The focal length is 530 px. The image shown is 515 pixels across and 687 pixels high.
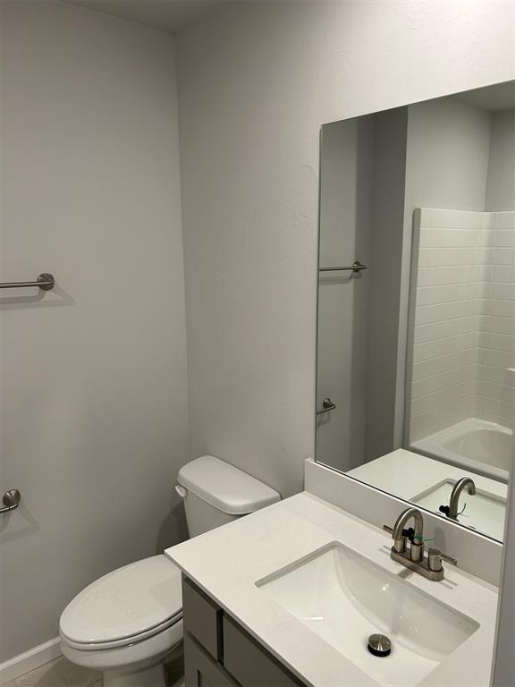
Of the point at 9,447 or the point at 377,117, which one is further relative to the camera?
the point at 9,447

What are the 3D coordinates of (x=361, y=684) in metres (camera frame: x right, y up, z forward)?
(0.19, -0.62, 0.96)

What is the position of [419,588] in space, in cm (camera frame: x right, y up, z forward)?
(37, -56, 121)

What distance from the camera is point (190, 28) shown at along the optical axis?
192 centimetres

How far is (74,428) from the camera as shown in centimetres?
197

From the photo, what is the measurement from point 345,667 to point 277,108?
1.48m

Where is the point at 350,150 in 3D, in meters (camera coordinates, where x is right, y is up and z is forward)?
(0.26, 0.53, 1.44)

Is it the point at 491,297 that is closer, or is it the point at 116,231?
the point at 491,297

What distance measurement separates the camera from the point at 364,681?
0.97m

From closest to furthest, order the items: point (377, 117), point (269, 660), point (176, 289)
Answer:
point (269, 660), point (377, 117), point (176, 289)

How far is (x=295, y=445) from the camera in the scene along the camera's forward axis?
174 centimetres

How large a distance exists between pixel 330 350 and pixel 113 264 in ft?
3.03

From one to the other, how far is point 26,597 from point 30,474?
1.54ft

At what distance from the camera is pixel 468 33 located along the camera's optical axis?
1129 mm

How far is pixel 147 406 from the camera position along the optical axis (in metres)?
2.16

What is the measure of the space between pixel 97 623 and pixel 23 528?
19.2 inches

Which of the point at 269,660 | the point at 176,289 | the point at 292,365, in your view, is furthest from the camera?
the point at 176,289

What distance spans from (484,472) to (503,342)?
0.31 metres

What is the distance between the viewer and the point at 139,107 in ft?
6.44

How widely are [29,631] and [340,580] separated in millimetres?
1304

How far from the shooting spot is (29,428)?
1.86 m

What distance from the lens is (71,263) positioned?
1888 mm

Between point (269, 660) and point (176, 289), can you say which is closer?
point (269, 660)
